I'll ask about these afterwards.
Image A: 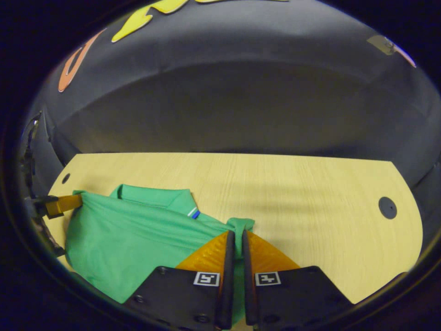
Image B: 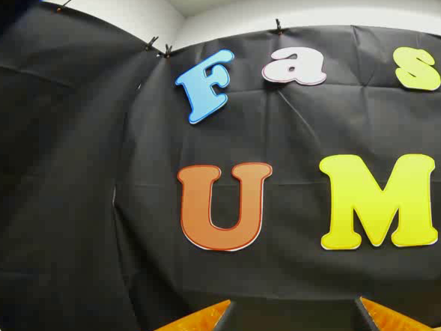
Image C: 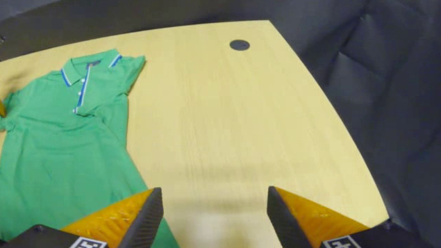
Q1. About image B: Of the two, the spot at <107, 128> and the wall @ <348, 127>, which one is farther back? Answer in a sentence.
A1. The spot at <107, 128>, it's more distant.

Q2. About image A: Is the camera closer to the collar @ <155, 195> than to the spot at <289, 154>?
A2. yes

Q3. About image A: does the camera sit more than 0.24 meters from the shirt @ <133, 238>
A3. no

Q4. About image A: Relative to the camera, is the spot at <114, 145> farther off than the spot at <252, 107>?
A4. yes

